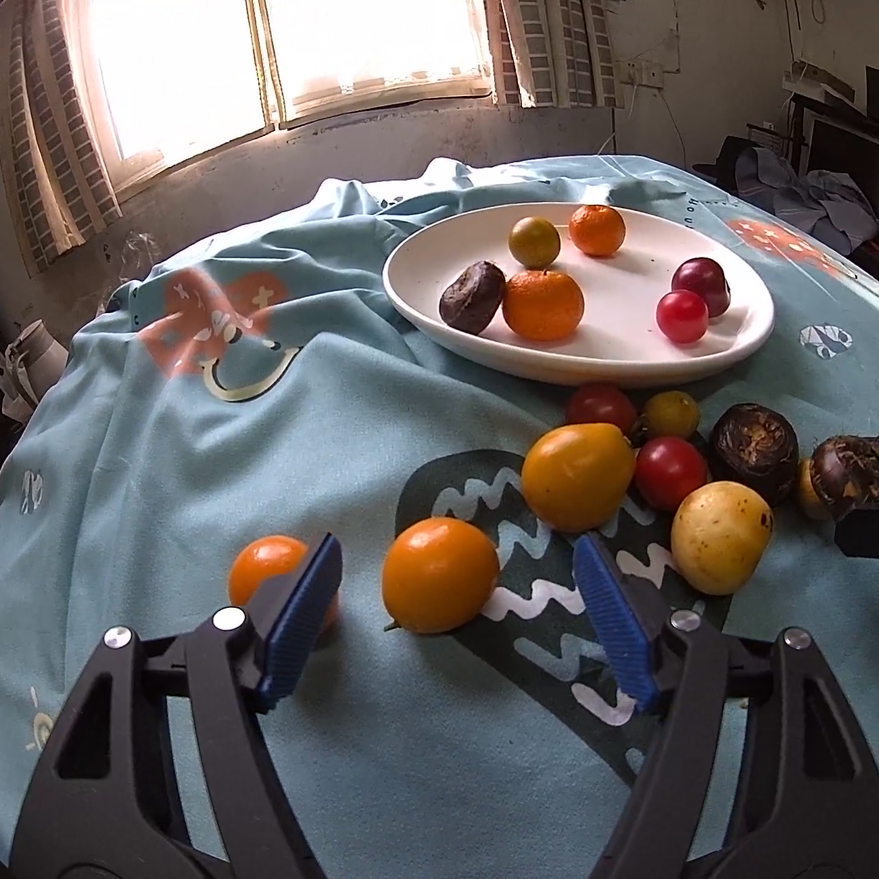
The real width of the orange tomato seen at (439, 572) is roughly 3 cm.
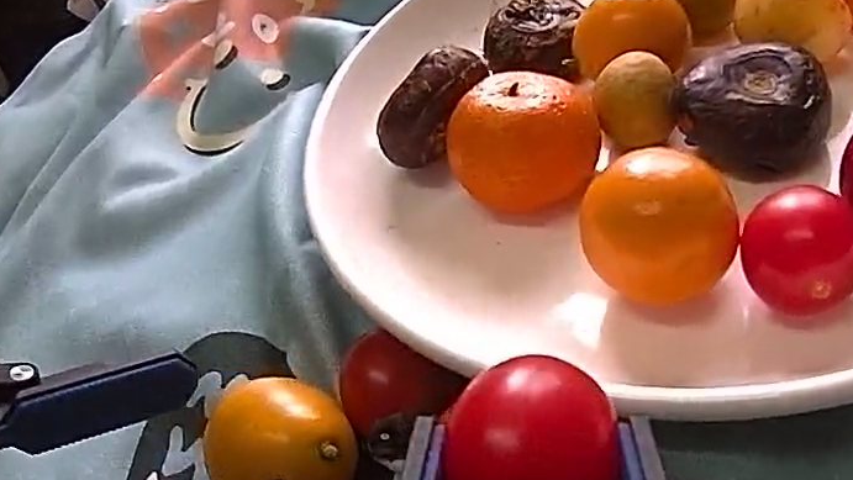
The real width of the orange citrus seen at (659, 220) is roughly 4 cm.
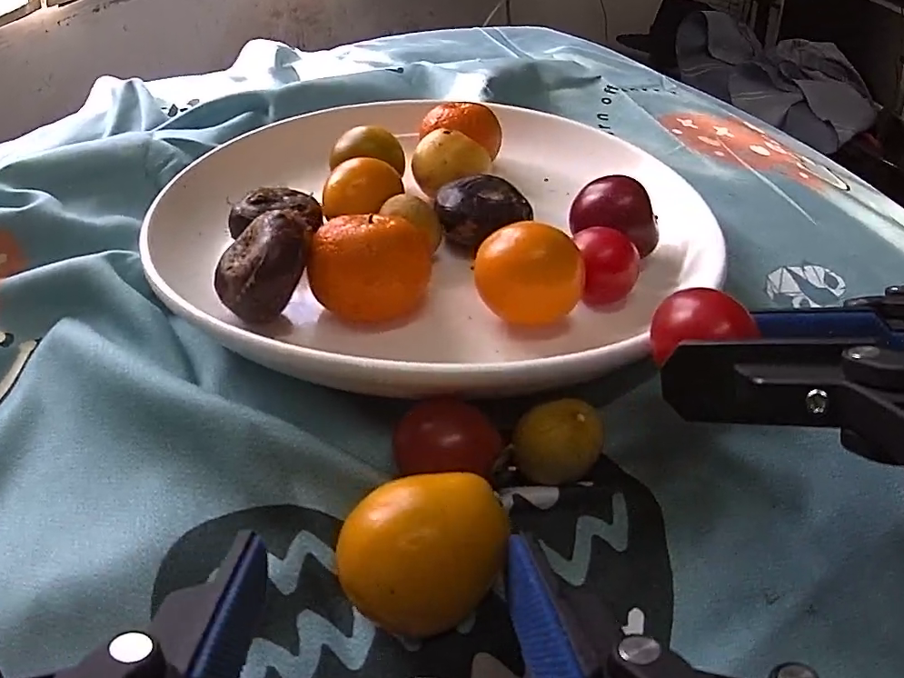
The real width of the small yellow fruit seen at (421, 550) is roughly 4 cm.
